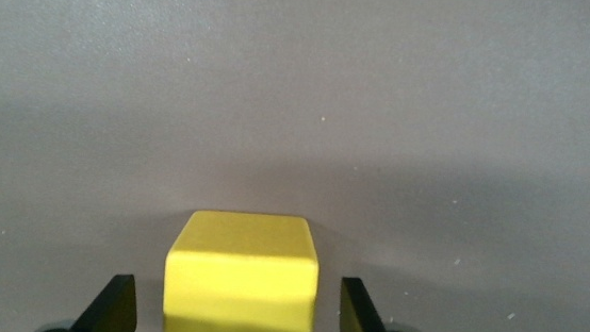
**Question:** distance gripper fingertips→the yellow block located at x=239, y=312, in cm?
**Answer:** Around 2.5 centimetres to the yellow block located at x=239, y=312.

